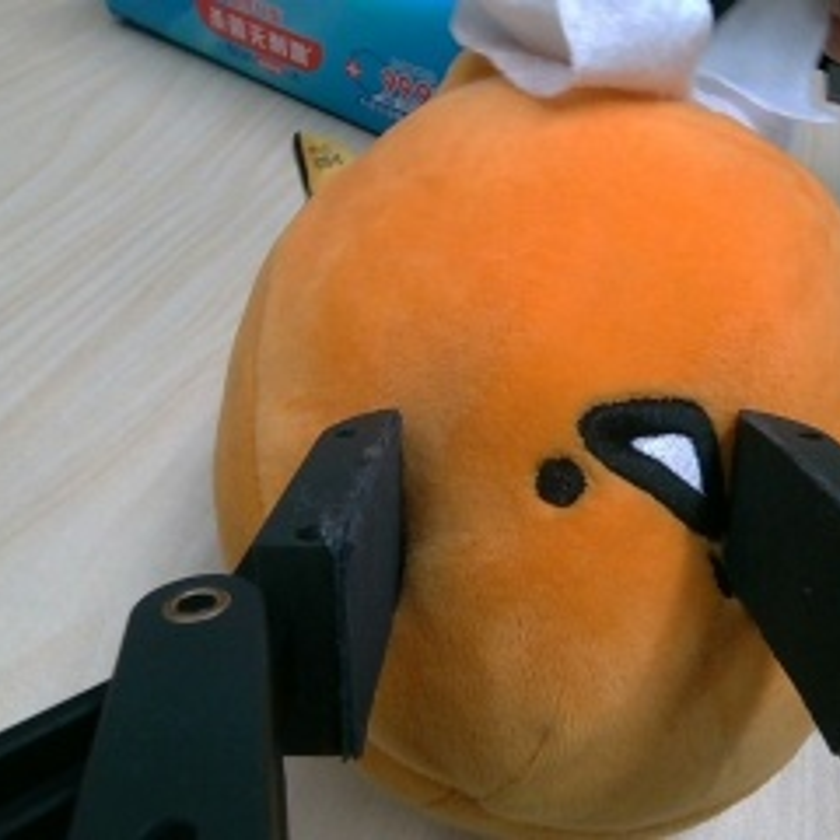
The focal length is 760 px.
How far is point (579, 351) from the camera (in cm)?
9.4
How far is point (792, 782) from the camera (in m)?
0.155
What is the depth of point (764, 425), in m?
0.092
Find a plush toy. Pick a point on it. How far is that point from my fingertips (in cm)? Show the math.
Where the fingertips would meet: at (565, 471), depth ≈ 11.4 cm
Plush toy: at (575, 274), depth ≈ 9.6 cm
Forward = object depth - fingertip depth = 9.6 - 11.4 = -1.8 cm
Right of the fingertips ≈ 0.0 cm
Down from the fingertips ≈ -2.6 cm
Straight-line distance = sqrt(forward^2 + right^2 + down^2) = sqrt((-1.8)^2 + 0.0^2 + (-2.6)^2) = 3.2 cm
